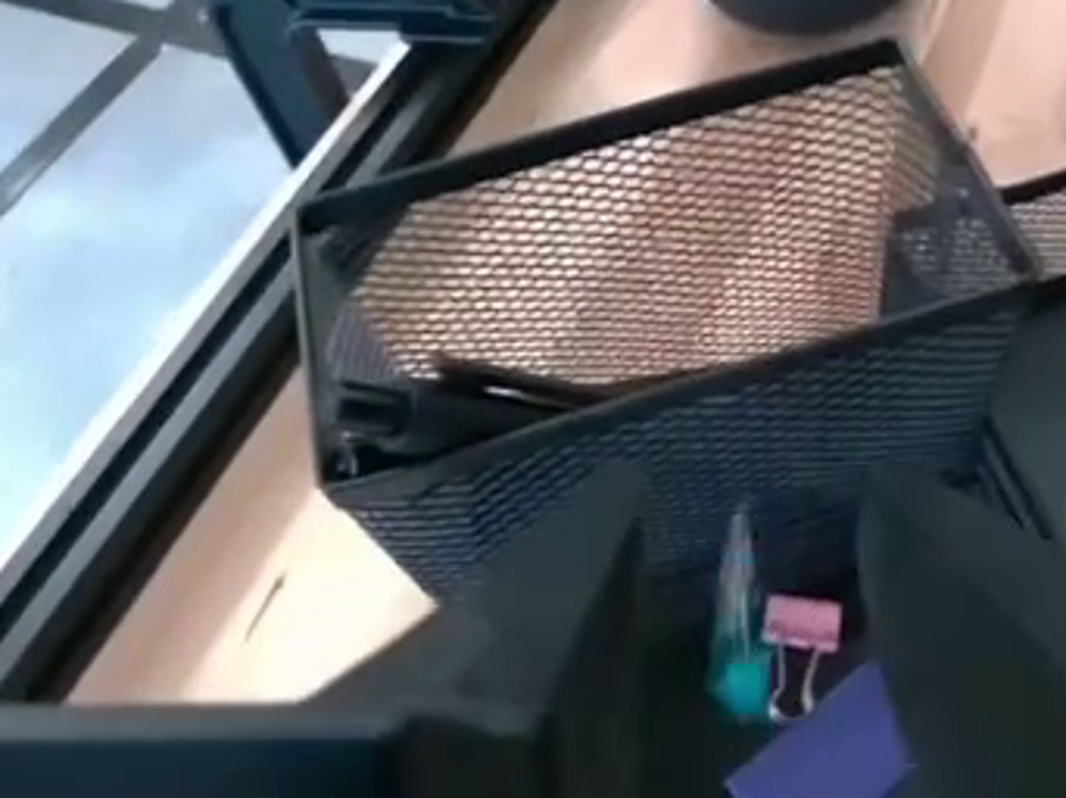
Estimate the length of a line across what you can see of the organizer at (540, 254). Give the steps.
Physical size ~ 9.9 cm
Edge pixels: (319, 462), (1026, 258)
Size in the image = sqrt((1026 - 319)**2 + (462 - 258)**2) = 736 px
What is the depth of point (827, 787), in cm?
18.6
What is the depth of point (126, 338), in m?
1.354
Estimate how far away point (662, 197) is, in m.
0.176
